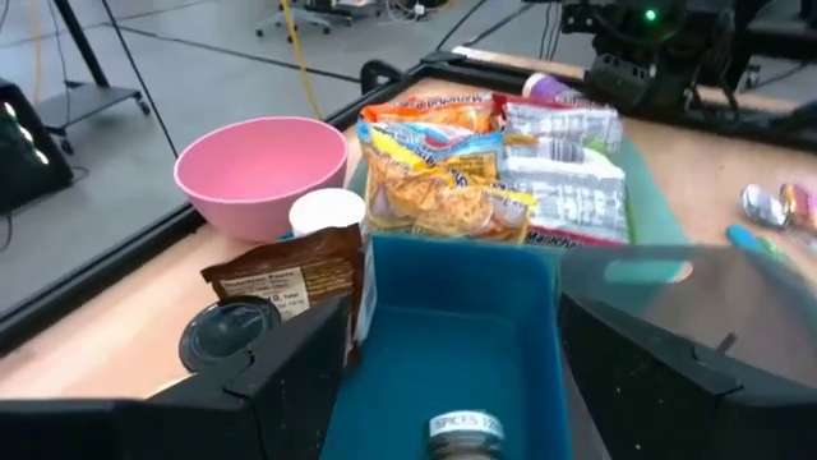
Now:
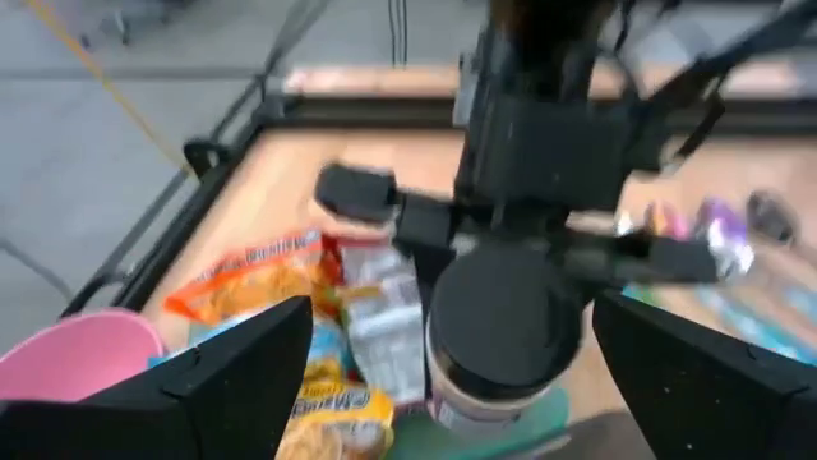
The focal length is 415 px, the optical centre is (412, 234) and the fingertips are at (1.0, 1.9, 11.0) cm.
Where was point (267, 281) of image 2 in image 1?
[441, 121]
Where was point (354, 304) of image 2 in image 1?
[511, 146]
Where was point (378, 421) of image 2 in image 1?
[526, 204]
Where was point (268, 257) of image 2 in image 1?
[448, 103]
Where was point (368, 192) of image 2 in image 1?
out of view
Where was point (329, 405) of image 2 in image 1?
[488, 184]
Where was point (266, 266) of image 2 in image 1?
[444, 109]
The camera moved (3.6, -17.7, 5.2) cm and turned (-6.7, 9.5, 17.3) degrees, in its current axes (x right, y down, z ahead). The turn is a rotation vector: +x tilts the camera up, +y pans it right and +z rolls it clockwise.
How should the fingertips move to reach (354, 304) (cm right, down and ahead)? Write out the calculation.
Same point in image 1: (511, 146)
Lens distortion: small
Corrected for the turn = (511, 146) rotated by (6.7, -9.5, -17.3) degrees = (405, 81)
Shift in y = 81 - 304 = -223 px
Pixels from centre = 81 - 234 = -153 px
Depth = (focal length × move down - pixels from centre × move ahead) / shift = (415 × (-17.7) - (-153) × 5.2) / (-223) = (-7345.5 - (-795.6)) / (-223) = -6549.9 / (-223) = 29.4 cm
Right of the camera = (x - centre x) × depth / focal length = (354 - 412) × 29.4 / 415 = -4.1 cm
Down from the camera = (y - centre y) × depth / focal length = (304 - 234) × 29.4 / 415 = 5.0 cm
From the fingertips = (right, down, depth) - fingertips = (-4.1, 5.0, 29.4) - (1.0, 1.9, 11.0) = (-5.1, 3.1, 18.4) cm
Between the fingers? no
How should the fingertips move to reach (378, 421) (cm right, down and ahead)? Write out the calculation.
Same point in image 1: (526, 204)
Lens distortion: small
Corrected for the turn = (526, 204) rotated by (6.7, -9.5, -17.3) degrees = (436, 135)
Shift in y = 135 - 421 = -286 px
Pixels from centre = 135 - 234 = -99 px
Depth = (focal length × move down - pixels from centre × move ahead) / shift = (415 × (-17.7) - (-99) × 5.2) / (-286) = (-7345.5 - (-514.8)) / (-286) = -6830.7 / (-286) = 23.9 cm
Right of the camera = (x - centre x) × depth / focal length = (378 - 412) × 23.9 / 415 = -2.0 cm
Down from the camera = (y - centre y) × depth / focal length = (421 - 234) × 23.9 / 415 = 10.8 cm
From the fingertips = (right, down, depth) - fingertips = (-2.0, 10.8, 23.9) - (1.0, 1.9, 11.0) = (-3.0, 8.9, 12.9) cm
Between the fingers? no
